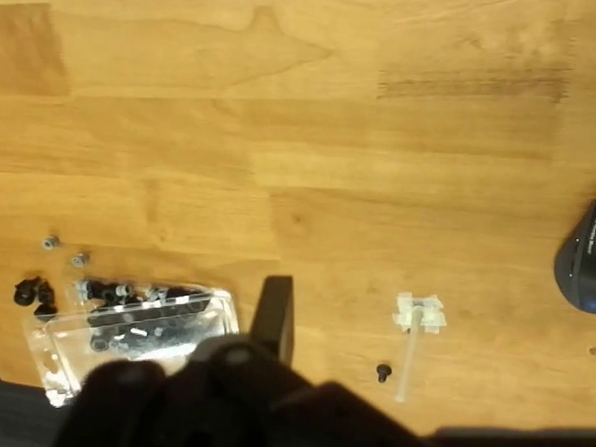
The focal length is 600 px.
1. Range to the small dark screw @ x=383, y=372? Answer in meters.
About 0.584 m.
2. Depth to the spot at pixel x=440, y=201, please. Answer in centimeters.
About 48.0 cm.
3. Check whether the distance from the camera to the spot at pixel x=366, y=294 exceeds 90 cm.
No.
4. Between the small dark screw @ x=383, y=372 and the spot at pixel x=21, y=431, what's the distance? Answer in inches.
About 84.7 in.
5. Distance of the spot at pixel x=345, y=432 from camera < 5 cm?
No.
